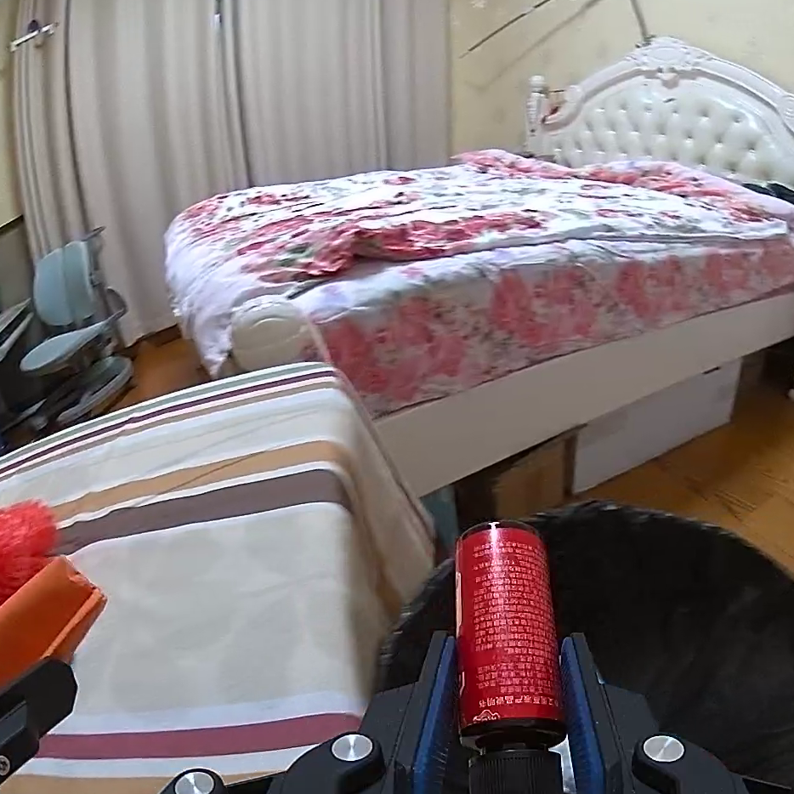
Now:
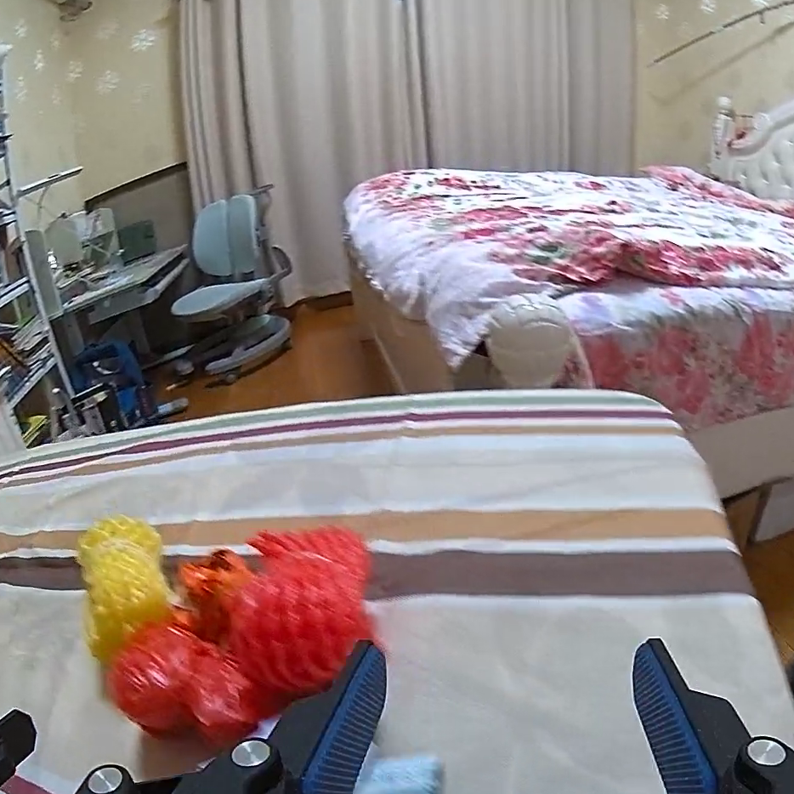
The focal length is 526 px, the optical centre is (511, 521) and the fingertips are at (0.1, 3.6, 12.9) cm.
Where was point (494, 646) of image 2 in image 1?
[126, 568]
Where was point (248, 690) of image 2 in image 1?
out of view
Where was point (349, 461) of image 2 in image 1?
[82, 463]
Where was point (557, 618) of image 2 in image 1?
[168, 542]
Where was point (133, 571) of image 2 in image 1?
out of view
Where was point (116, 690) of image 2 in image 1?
out of view
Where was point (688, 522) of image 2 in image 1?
[299, 454]
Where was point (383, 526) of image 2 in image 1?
[87, 503]
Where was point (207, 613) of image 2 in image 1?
out of view
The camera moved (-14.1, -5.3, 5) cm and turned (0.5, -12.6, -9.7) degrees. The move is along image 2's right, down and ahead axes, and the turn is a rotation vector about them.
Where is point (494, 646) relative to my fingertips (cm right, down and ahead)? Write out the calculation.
Same point in image 1: (126, 568)
Lens distortion: too large to triangulate
Estimated depth ≈ 20.5 cm
Right of the camera = (x - centre x) · depth / focal length = (494 - 511) · 20.5 / 526 = -0.7 cm
Down from the camera = (y - centre y) · depth / focal length = (646 - 521) · 20.5 / 526 = 4.9 cm
From the fingertips = (right, down, depth) - fingertips = (-0.7, 4.9, 20.5) - (0.1, 3.6, 12.9) = (-0.8, 1.3, 7.6) cm
If I closed now, would that point be between the fingertips? no
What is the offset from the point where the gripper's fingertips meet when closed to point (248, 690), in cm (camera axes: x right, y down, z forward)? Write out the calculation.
Same point in image 1: out of view, so can't triangulate
Estimated depth ≈ 15.5 cm
Right of the camera ≈ -8.9 cm
Down from the camera ≈ 5.7 cm
From the fingertips = (right, down, depth) - fingertips = (-8.9, 5.7, 15.5) - (0.1, 3.6, 12.9) = (-9.0, 2.1, 2.6) cm
If I closed now, would that point be between the fingertips? no
